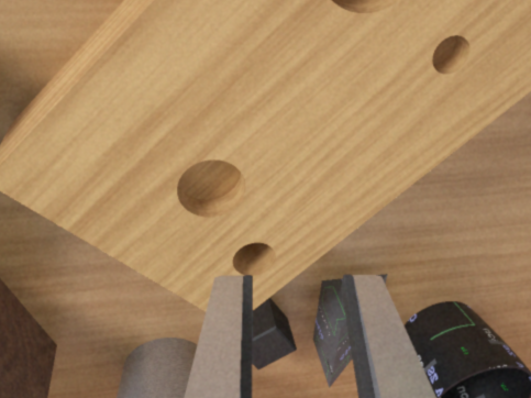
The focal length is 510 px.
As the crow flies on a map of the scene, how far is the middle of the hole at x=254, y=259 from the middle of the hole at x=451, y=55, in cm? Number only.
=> 11.0
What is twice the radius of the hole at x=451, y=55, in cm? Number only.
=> 1.4
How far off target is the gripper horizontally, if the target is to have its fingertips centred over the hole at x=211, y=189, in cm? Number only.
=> 2.4
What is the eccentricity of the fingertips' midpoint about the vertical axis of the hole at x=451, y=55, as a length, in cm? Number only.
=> 7.8
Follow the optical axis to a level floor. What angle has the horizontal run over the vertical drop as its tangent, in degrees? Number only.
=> 37
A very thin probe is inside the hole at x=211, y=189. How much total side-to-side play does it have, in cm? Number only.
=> 2.6
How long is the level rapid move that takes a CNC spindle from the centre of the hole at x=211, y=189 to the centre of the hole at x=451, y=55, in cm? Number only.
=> 9.9
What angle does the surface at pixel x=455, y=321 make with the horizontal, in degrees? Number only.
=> 81
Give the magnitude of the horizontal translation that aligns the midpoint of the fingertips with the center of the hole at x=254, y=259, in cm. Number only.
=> 5.7
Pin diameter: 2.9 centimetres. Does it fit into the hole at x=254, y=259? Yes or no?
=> No.
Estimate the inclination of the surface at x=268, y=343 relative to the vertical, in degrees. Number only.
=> 90
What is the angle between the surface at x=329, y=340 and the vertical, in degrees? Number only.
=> 0
